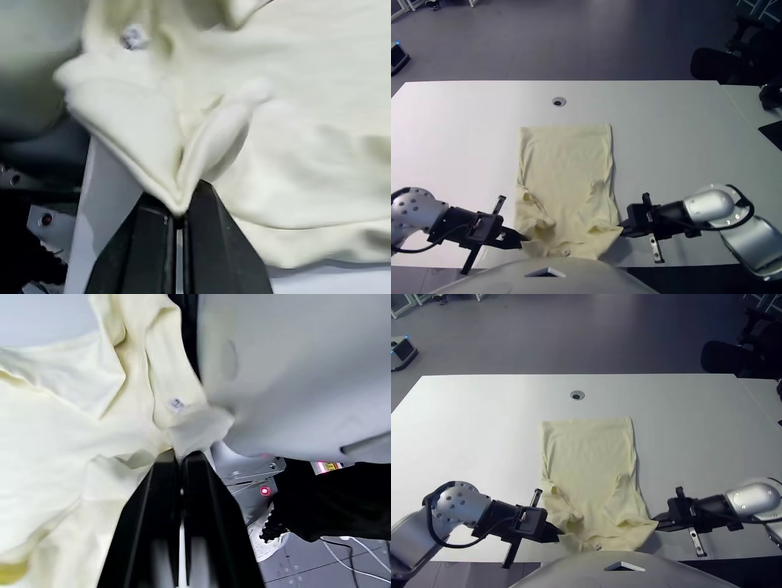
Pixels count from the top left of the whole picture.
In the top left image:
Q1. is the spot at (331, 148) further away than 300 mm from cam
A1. no

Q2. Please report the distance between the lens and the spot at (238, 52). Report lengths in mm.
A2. 174

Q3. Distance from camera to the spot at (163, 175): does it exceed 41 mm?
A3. yes

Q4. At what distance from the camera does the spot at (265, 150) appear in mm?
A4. 139

